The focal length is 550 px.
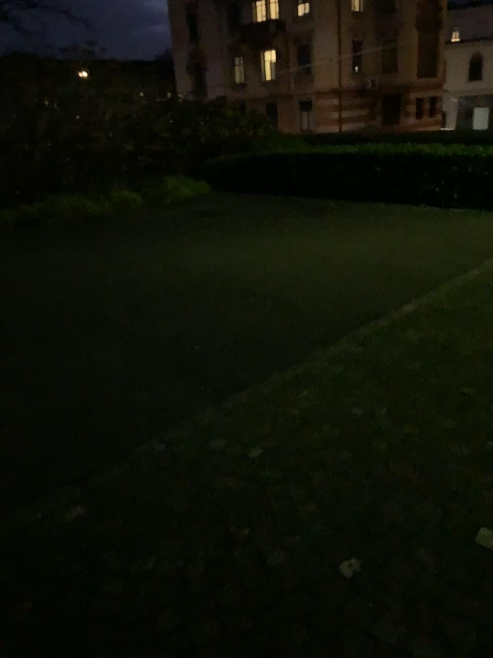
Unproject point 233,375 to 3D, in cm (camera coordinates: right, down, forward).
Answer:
(-7, 31, 319)

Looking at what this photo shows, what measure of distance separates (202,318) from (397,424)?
190 centimetres

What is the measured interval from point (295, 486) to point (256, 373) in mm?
1066

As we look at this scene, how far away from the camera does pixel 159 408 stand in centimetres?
288

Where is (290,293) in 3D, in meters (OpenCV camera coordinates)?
(0.37, -0.24, 4.54)

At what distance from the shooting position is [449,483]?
2.17m

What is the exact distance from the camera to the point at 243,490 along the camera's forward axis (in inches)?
86.6

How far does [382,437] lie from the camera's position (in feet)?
8.18

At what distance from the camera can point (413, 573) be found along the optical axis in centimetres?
176

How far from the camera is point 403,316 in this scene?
3914 mm

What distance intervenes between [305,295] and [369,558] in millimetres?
2820

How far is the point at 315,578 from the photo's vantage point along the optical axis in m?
1.76

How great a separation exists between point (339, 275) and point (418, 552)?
131 inches

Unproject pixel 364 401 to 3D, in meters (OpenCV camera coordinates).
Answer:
(0.61, 0.40, 2.81)

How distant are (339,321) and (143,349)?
1.37 m

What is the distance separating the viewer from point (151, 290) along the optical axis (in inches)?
189

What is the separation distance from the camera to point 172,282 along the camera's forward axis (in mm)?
4977
